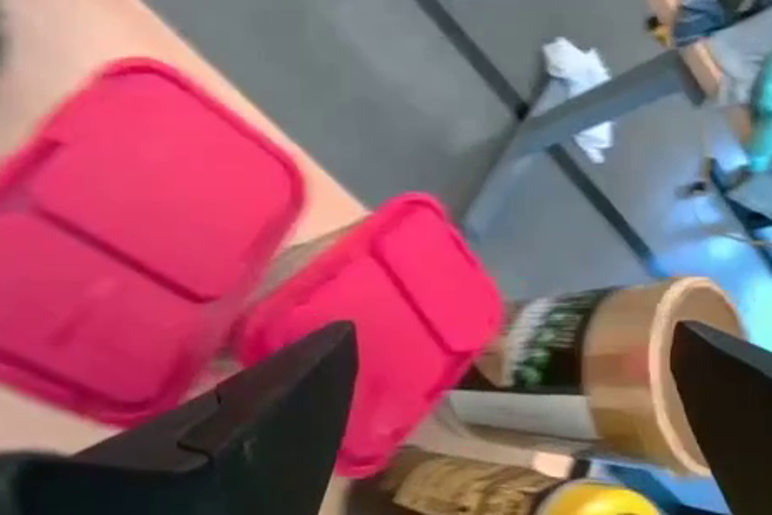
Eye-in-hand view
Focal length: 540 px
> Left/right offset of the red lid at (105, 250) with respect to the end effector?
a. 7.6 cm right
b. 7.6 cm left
b
